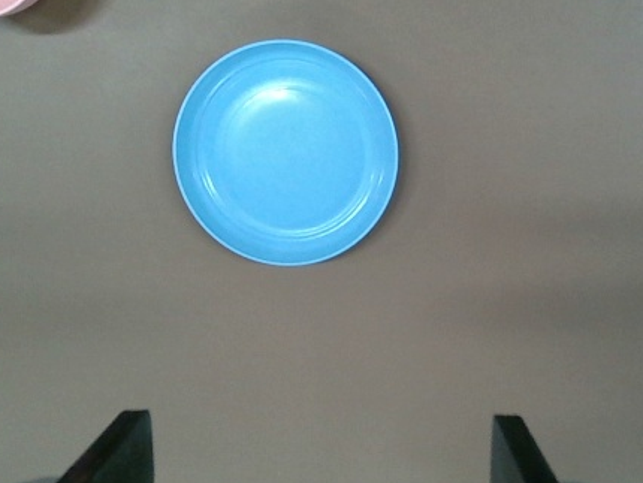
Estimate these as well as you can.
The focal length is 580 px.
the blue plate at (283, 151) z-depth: 52.5cm.
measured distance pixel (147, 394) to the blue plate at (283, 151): 28.5cm.
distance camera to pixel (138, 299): 58.0cm.
